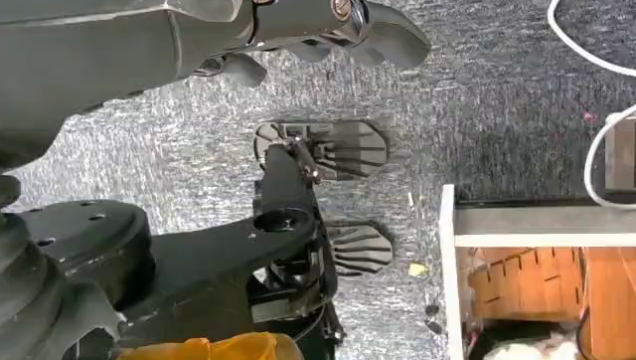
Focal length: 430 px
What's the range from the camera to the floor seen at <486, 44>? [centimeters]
Around 59.3 cm
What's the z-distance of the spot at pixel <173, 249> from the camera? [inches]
Around 12.2 in
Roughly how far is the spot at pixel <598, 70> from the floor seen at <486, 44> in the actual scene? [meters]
Around 0.147 m
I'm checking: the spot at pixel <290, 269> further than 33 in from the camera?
No
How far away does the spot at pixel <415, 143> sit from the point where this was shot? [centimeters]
Around 67.6 cm
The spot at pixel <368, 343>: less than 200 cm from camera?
Yes
